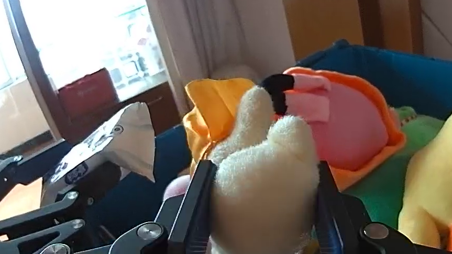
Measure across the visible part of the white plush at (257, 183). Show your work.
Actual size ≈ 3.3 cm
Edges: (214, 183), (317, 183)
Size in the image = 317 − 214 = 103 px
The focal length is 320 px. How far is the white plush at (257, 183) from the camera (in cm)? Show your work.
Distance from the camera = focal length × actual size / size in the image = 320 × 3.3 / 103 = 10.3 cm
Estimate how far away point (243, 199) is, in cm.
9.4
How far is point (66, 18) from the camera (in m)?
1.29
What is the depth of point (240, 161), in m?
0.10
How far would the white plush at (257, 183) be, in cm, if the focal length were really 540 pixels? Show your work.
Distance from the camera = focal length × actual size / size in the image = 540 × 3.3 / 103 = 17.3 cm
